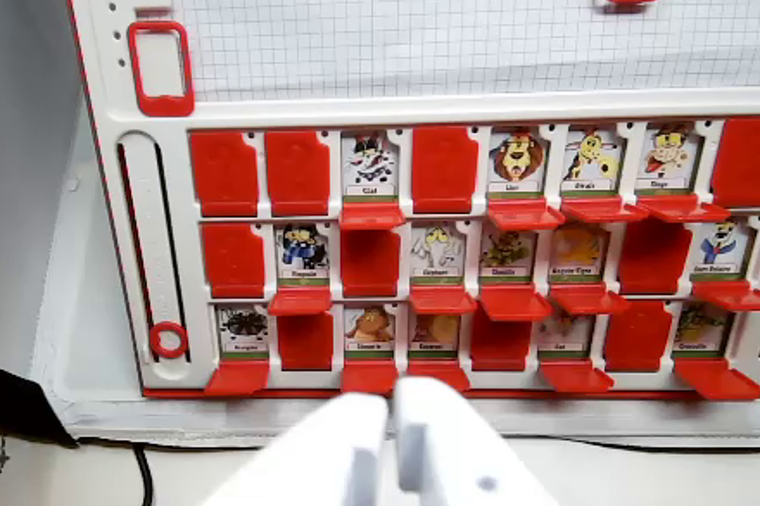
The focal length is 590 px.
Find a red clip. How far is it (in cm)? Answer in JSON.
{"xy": [156, 106], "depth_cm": 24.9}
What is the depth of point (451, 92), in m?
0.244
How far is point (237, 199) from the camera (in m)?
0.264
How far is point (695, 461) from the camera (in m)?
0.304
